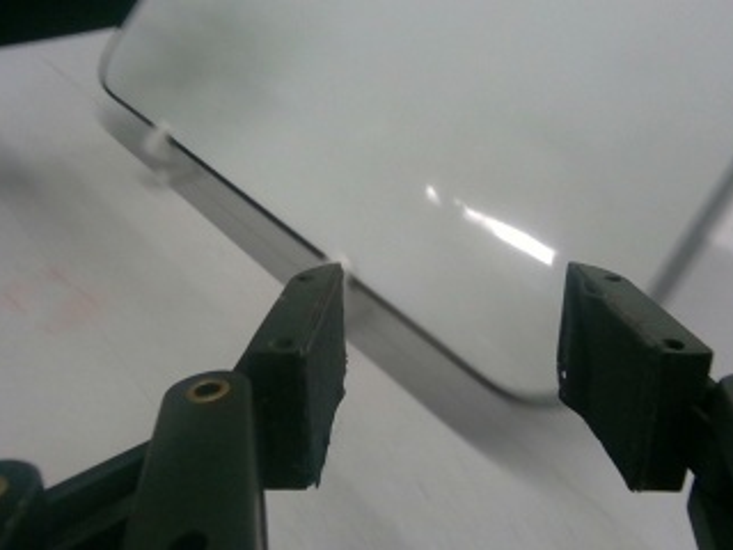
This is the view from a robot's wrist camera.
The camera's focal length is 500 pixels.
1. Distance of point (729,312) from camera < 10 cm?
no
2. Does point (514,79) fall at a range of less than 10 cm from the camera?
no
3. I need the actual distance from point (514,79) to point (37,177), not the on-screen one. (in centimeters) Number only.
30.6
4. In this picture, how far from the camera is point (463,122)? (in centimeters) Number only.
20.8
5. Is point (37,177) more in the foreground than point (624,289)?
no
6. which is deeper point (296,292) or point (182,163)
point (182,163)
